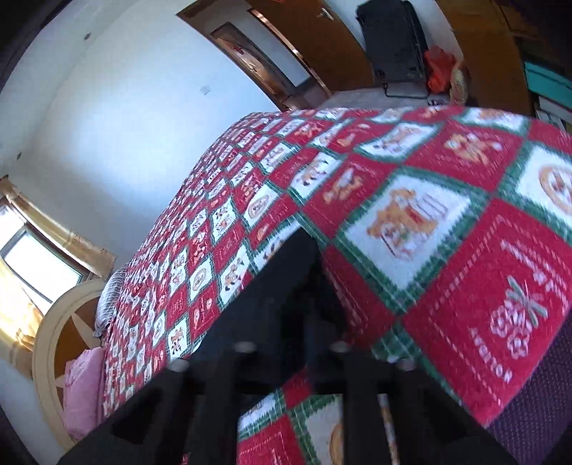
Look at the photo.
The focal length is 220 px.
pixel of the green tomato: not found
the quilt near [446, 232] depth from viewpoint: 104 millimetres
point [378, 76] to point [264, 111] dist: 1288 millimetres
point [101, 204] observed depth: 1833 millimetres
